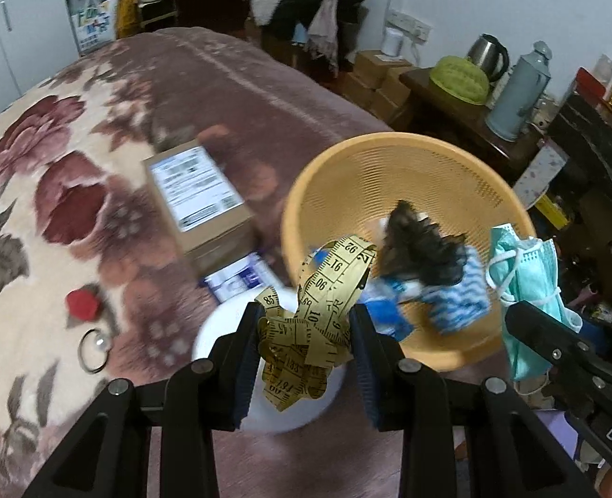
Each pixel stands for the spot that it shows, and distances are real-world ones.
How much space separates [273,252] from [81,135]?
497mm

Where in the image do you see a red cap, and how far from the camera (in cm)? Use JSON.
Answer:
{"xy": [83, 304], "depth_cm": 27.7}

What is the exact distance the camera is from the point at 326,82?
4.762 feet

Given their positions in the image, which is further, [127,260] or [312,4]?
[312,4]

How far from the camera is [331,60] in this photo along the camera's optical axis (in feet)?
4.18

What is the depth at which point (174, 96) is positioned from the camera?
19.47 inches

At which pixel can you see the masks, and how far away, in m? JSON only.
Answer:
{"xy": [529, 292], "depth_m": 0.112}

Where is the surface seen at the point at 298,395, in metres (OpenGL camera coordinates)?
(-0.003, -0.060, -0.110)

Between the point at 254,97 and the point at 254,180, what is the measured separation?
21.2cm

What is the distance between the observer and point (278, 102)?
488mm

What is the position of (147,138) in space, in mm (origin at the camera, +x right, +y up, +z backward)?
(-287, 194, -441)

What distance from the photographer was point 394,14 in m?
1.11

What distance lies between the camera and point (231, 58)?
23.15 inches

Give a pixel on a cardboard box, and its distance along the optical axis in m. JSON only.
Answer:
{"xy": [198, 202], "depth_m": 0.309}

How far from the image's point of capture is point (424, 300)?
318 millimetres

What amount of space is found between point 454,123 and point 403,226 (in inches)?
29.46

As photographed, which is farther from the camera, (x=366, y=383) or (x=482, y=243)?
(x=482, y=243)

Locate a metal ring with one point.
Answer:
(94, 349)

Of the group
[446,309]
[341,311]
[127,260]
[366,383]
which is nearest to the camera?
[366,383]

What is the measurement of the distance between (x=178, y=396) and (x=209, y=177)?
30.6cm

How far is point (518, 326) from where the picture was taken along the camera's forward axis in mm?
109

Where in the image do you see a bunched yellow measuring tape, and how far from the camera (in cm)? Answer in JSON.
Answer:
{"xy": [316, 316], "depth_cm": 11.2}

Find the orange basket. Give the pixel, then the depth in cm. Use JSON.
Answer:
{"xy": [387, 160], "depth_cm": 34.7}
